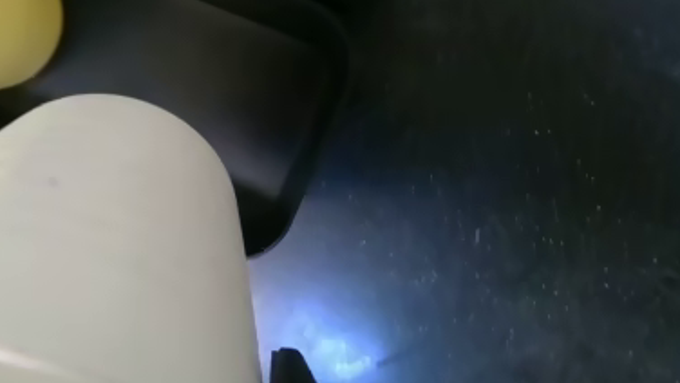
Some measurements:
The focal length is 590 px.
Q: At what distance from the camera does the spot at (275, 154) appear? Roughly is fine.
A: 0.21 meters
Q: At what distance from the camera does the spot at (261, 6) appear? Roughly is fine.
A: 0.21 meters
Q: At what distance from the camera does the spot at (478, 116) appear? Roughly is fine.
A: 0.21 meters
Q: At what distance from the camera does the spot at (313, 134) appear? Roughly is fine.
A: 0.21 meters
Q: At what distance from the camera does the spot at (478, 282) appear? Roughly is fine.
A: 0.22 meters
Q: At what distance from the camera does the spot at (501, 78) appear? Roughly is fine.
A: 0.21 meters
